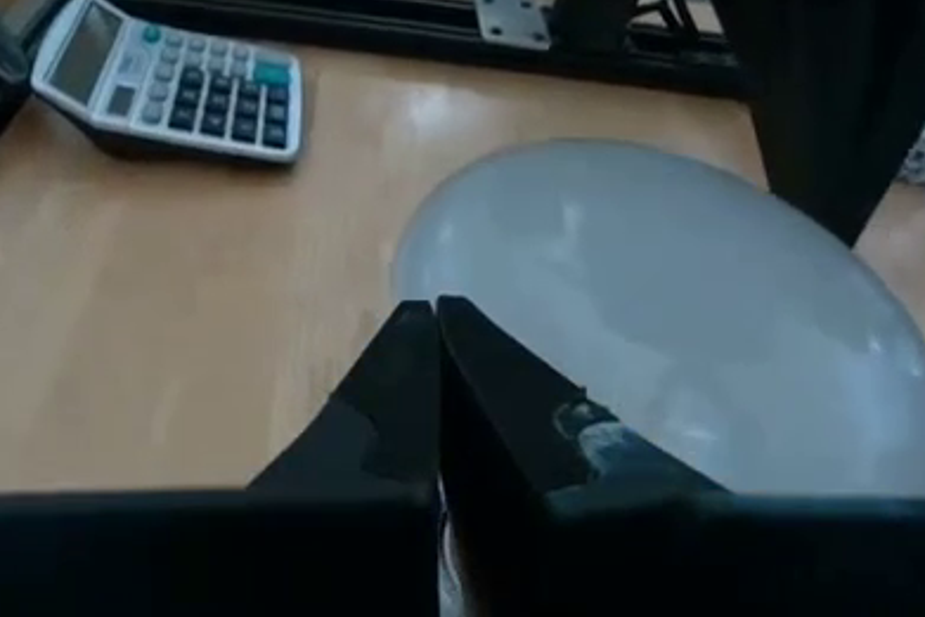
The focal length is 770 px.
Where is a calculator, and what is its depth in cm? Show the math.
Location: (157, 88)
Edge pixels: (39, 52), (301, 134)
Apparent span = sqrt((301 - 39)^2 + (134 - 52)^2) = 275 px
Physical span ≈ 14.4 cm
Depth = focal length * physical span / apparent span = 770 * 14.4 / 275 = 40.3 cm
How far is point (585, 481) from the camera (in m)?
0.060
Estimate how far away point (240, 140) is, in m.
0.411
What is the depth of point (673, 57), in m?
0.555
